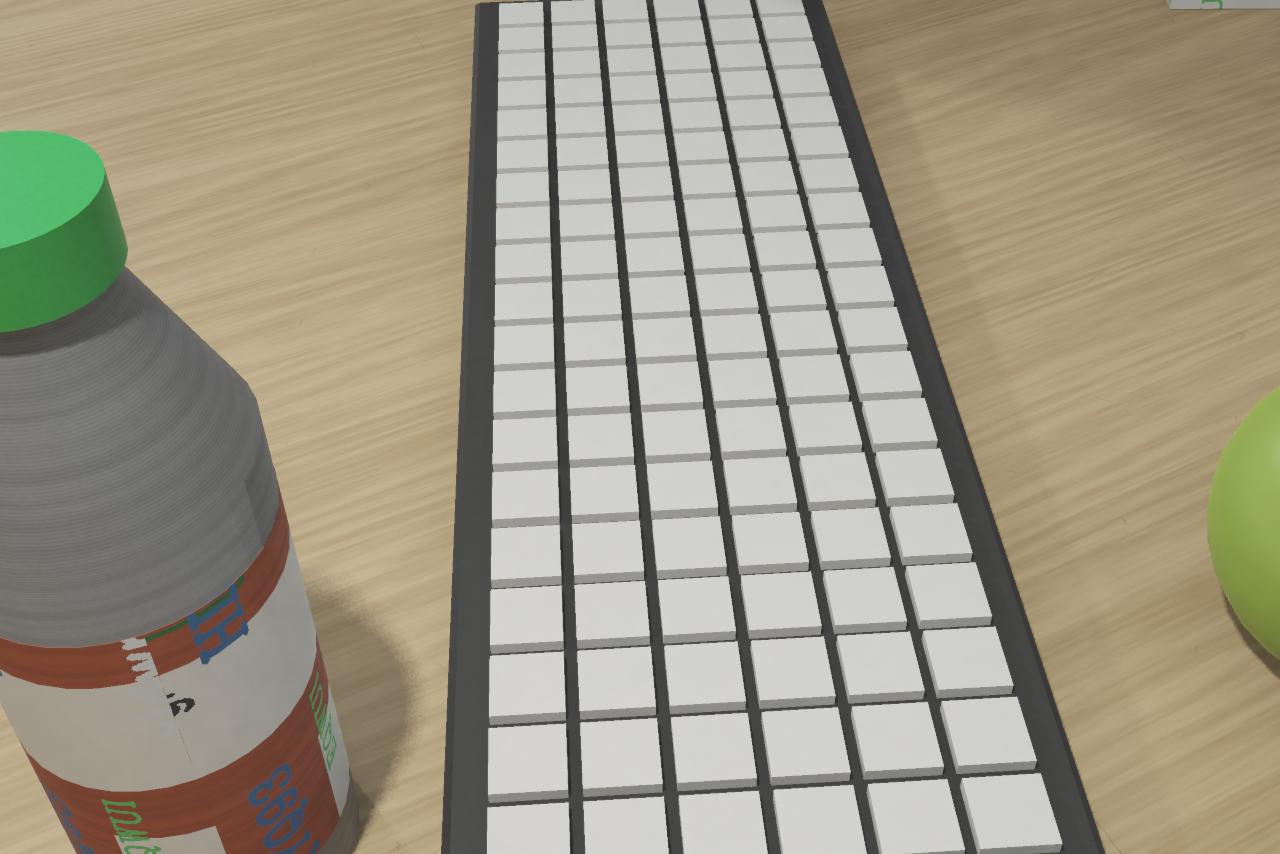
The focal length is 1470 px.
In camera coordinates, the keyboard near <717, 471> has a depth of 36.5 cm.
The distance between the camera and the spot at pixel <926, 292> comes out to 44.0 cm.
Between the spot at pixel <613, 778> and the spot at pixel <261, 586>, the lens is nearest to the spot at pixel <261, 586>.
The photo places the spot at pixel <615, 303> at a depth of 41.0 cm.
